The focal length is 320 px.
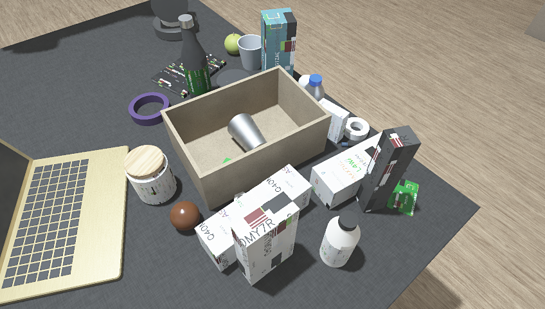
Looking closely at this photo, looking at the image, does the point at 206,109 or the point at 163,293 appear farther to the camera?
the point at 206,109

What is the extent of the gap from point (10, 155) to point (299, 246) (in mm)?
627

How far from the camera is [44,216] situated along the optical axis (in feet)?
2.075

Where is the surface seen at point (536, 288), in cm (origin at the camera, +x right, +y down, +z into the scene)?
(105.2, 53.2, 127.2)

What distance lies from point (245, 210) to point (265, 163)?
0.116 meters

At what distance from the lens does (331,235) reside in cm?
52.0

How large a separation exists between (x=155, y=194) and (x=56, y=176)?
24.7 cm

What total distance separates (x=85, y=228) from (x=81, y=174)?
13.7cm

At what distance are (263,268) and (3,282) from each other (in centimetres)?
45.3

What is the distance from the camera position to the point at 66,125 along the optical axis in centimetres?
80.1

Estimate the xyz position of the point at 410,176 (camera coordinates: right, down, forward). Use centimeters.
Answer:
(31.1, 4.9, 71.9)

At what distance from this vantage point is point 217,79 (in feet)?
2.996

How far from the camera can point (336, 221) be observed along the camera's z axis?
51.6 centimetres

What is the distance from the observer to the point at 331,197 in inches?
24.68

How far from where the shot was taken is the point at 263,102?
0.819m

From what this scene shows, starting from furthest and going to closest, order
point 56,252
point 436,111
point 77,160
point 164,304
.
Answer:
point 436,111 → point 77,160 → point 56,252 → point 164,304

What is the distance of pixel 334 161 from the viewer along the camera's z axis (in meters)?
0.657

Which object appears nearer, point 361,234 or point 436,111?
point 361,234

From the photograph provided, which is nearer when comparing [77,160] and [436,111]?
[77,160]

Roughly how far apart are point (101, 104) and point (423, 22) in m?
2.492

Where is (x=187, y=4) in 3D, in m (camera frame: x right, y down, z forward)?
(-0.258, -0.454, 0.965)

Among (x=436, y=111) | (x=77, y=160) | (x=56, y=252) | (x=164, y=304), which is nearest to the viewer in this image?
(x=164, y=304)

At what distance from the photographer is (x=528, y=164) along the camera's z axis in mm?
1653
